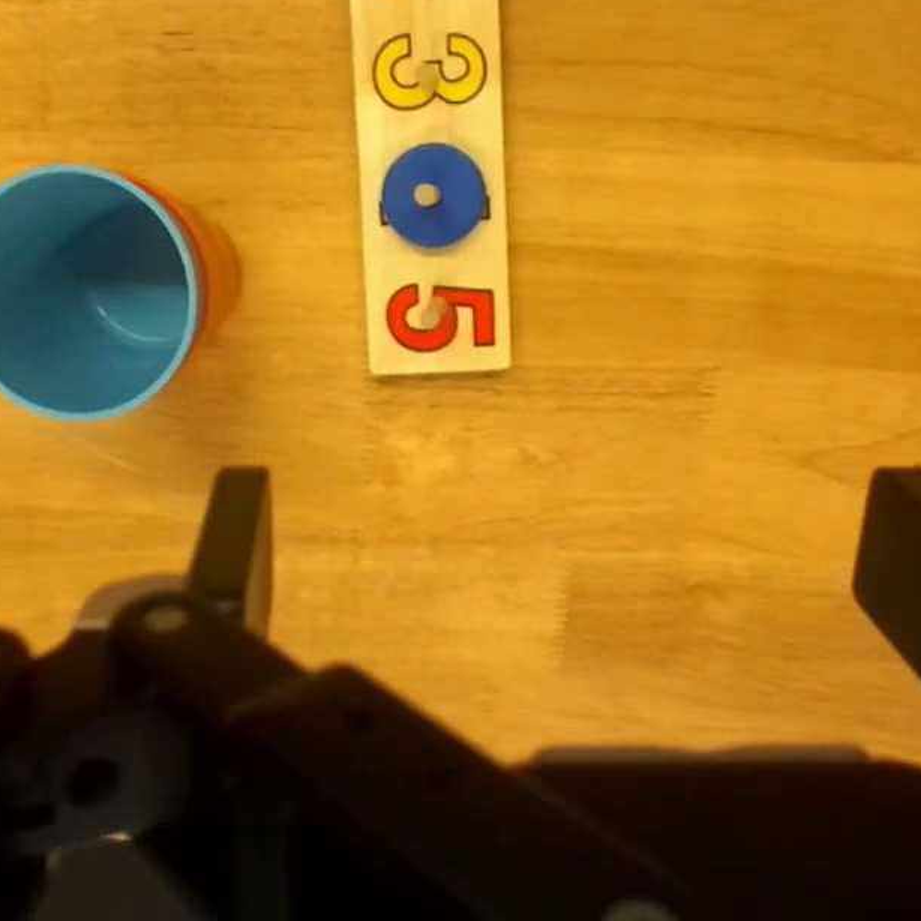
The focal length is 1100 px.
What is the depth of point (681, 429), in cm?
43.2
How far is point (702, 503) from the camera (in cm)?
43.6
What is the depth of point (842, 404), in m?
0.424
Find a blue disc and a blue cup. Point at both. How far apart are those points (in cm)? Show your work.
Blue disc: pixel (429, 165), depth: about 40.3 cm
Blue cup: pixel (77, 258), depth: about 41.6 cm
Gap in the image plane: about 13.7 cm
Depth gap = 41.6 - 40.3 = 1.3 cm
Distance = sqrt(gap in the image plane^2 + depth gap^2) = sqrt(13.7^2 + 1.3^2) = 13.8 cm
